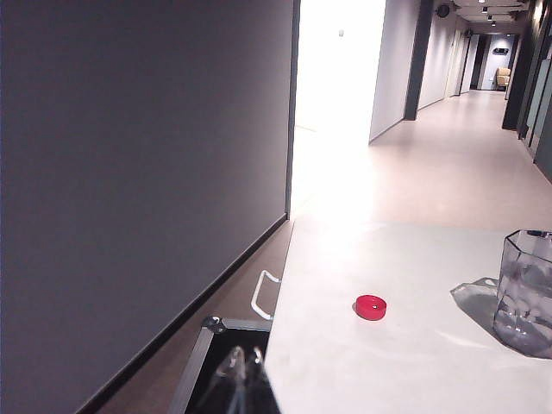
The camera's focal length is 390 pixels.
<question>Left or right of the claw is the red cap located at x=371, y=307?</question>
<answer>Right</answer>
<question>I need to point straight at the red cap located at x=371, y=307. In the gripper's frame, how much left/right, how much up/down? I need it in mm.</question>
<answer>103 mm to the right, 223 mm down</answer>
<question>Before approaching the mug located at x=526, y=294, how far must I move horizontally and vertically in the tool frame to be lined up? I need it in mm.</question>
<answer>235 mm to the right, 171 mm down</answer>
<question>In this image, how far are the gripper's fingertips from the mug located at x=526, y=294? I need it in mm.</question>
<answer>366 mm</answer>
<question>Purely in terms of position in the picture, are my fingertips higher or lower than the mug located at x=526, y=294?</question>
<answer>Lower</answer>
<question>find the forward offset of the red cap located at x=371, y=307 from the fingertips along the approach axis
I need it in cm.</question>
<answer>25.8 cm</answer>
